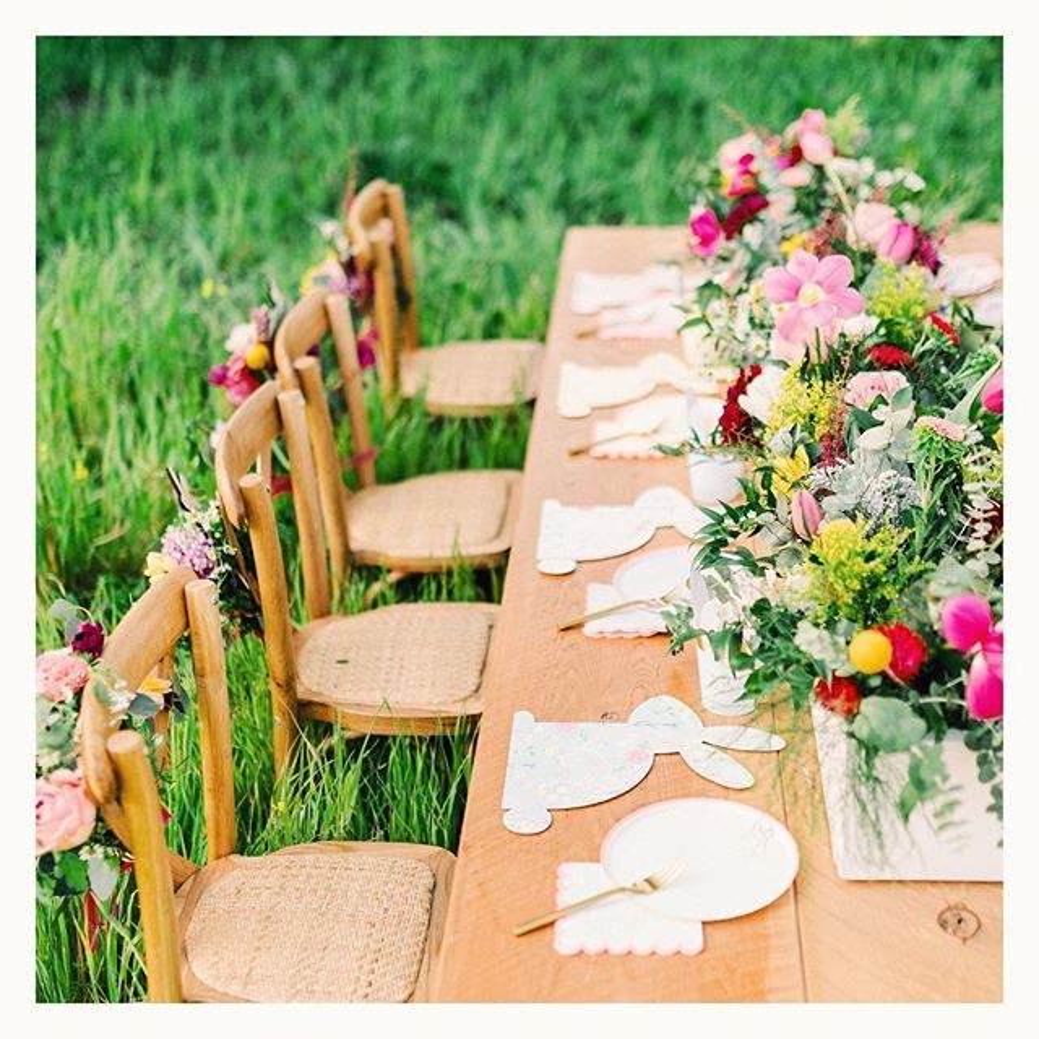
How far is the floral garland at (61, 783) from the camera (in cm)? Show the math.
Opposite edges: (58, 601), (102, 905)
Physical size ≈ 32.6 cm
Size in pixels = √((102 − 58)² + (905 − 601)²) = 307 px
Focal length ≈ 1360 px
Depth = focal length × physical size ÷ size in pixels = 1360 × 32.6 ÷ 307 = 144.4 cm
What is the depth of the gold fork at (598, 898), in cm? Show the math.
Opposite edges: (514, 929), (672, 877)
Physical size ≈ 17.0 cm
Size in pixels = √((672 − 514)² + (929 − 877)²) = 166 px
Depth = focal length × physical size ÷ size in pixels = 1360 × 17.0 ÷ 166 = 139.3 cm
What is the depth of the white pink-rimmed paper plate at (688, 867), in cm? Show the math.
Opposite edges: (600, 859), (800, 859)
Physical size ≈ 21.4 cm
Size in pixels = 800 − 600 = 200 px
Depth = focal length × physical size ÷ size in pixels = 1360 × 21.4 ÷ 200 = 145.5 cm
